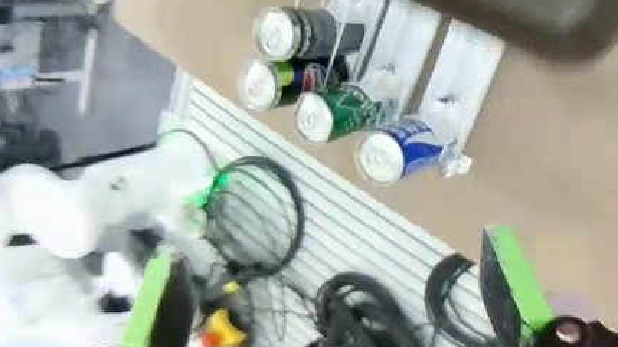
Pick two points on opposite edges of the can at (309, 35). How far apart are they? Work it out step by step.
True span ≈ 5.1 cm
Endpoints: (309, 10), (309, 59)
Span in pixels = 59 - 10 = 49 px
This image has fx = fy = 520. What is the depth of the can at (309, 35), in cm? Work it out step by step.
Depth = focal length * true span / span in pixels = 520 * 5.1 / 49 = 54.1 cm
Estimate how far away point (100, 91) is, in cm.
254.1
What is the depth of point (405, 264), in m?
0.829
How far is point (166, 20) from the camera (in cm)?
82.6
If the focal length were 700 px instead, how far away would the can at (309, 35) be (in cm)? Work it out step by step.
Depth = focal length * true span / span in pixels = 700 * 5.1 / 49 = 72.9 cm
